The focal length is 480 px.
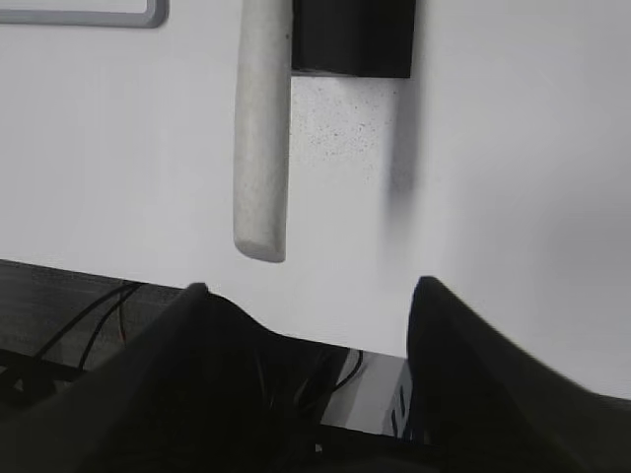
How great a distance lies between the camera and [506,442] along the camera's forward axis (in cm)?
6.4

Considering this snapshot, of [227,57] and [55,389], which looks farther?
[55,389]

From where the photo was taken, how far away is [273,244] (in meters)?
0.183

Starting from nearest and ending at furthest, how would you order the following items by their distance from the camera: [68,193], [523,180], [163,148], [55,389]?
1. [523,180]
2. [163,148]
3. [68,193]
4. [55,389]

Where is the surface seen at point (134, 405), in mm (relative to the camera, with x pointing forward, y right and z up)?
(70, -26, -27)

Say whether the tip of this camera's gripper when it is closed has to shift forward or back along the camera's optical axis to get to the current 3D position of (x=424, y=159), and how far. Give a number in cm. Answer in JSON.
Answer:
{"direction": "forward", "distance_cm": 18.3}

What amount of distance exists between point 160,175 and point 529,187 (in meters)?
0.253

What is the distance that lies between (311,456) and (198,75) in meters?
0.298

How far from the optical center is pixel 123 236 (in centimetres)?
38.2

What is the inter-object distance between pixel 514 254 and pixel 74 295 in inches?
57.67

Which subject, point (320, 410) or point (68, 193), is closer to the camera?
point (68, 193)

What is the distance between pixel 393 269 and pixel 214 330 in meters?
0.226

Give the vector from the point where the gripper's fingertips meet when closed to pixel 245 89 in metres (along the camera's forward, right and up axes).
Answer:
(0.047, -0.024, 0.070)

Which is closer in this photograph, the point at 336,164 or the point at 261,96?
the point at 261,96

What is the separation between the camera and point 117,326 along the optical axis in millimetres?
1415

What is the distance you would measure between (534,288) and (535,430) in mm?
265

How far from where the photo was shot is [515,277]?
0.306 meters

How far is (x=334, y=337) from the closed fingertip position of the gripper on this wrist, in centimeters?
23.9

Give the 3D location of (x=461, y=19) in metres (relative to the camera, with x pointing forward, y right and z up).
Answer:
(0.279, 0.083, 0.114)

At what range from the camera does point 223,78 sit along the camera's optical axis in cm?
32.8

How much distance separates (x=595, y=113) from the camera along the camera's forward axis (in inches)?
10.69

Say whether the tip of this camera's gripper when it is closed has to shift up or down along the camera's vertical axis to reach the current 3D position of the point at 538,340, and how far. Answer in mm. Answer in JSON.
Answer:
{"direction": "down", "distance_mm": 53}

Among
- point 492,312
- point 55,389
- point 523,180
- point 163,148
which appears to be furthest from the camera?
point 55,389

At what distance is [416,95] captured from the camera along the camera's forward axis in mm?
296

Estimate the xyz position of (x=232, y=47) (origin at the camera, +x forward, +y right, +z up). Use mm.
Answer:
(321, -56, 113)

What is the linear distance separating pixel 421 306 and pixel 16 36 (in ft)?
1.283

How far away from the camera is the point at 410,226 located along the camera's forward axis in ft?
1.038
